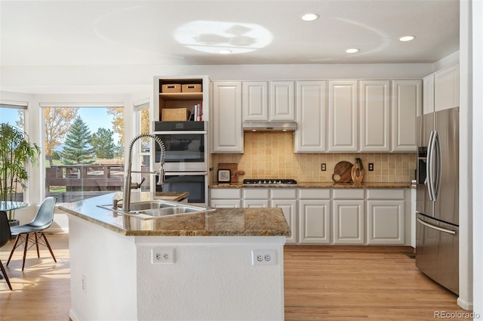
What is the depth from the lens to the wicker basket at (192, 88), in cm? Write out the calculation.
Edge pixels: (181, 88), (201, 88)
Real size parallel to the image plane ≈ 27.2 cm
Size in pixels = 201 - 181 = 20 px
Focal length ≈ 330 px
Distance from the camera = focal length · real size / size in pixels = 330 · 27.2 / 20 = 448.8 cm
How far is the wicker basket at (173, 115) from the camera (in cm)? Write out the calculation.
Edge pixels: (161, 114), (188, 113)
Real size parallel to the image plane ≈ 37.0 cm
Size in pixels = √((188 - 161)² + (114 - 113)²) = 27 px
Distance from the camera = focal length · real size / size in pixels = 330 · 37.0 / 27 = 452.2 cm
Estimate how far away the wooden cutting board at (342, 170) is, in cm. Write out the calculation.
Edge pixels: (342, 160), (342, 183)
Real size parallel to the image plane ≈ 33.0 cm
Size in pixels = 183 - 160 = 23 px
Distance from the camera = focal length · real size / size in pixels = 330 · 33.0 / 23 = 473.5 cm
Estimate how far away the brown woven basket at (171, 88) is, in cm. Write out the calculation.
Edge pixels: (161, 88), (181, 88)
Real size parallel to the image plane ≈ 27.3 cm
Size in pixels = 181 - 161 = 20 px
Distance from the camera = focal length · real size / size in pixels = 330 · 27.3 / 20 = 450.4 cm
